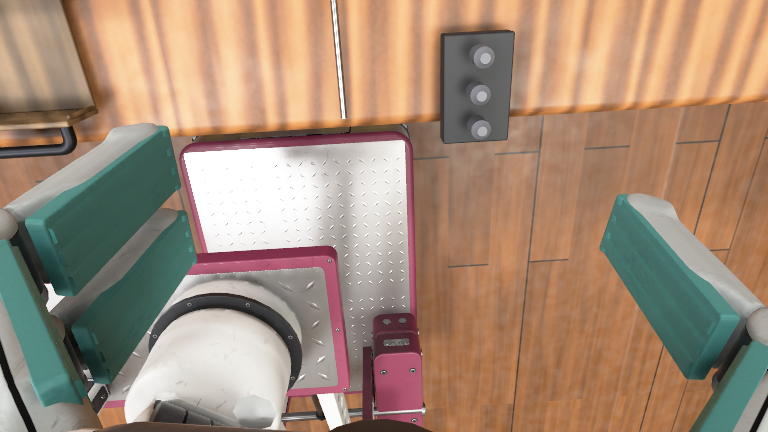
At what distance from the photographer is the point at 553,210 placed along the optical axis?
1.409m

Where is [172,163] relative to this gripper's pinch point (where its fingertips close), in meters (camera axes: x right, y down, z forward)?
(-0.060, -0.012, -0.009)

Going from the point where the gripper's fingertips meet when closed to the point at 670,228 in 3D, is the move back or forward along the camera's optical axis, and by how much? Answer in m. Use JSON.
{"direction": "back", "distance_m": 0.023}

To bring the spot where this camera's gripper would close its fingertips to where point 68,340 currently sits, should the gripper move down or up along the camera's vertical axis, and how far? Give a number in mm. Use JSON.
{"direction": "down", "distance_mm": 28}

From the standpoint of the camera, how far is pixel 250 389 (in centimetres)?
44.5

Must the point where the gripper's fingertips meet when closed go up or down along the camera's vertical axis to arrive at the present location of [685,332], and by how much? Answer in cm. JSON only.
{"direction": "down", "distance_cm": 2.6}

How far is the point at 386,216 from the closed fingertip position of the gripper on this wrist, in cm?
99.8

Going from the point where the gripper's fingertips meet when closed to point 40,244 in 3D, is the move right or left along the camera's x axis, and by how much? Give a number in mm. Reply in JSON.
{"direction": "left", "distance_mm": 65}

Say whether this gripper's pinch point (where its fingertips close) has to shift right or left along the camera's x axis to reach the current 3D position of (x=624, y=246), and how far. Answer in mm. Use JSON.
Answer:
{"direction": "right", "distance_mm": 60}

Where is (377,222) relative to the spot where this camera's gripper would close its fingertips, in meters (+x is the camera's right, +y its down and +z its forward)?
(-0.019, 0.018, 1.004)

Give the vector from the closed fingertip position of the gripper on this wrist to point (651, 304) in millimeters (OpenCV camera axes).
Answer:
(59, 23, -25)

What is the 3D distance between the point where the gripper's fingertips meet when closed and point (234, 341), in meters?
0.379

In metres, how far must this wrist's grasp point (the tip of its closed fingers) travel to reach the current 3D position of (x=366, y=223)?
1.005

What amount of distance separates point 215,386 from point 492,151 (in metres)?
1.059

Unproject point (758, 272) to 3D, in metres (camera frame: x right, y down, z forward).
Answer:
(1.241, 0.187, 1.537)

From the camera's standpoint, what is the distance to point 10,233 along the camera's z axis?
0.262 feet

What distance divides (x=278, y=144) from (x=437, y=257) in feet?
2.151

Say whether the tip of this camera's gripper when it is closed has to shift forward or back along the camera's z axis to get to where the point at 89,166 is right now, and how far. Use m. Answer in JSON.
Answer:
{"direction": "back", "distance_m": 0.034}

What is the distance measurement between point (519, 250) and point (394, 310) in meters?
0.476

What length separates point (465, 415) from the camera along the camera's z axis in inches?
70.15
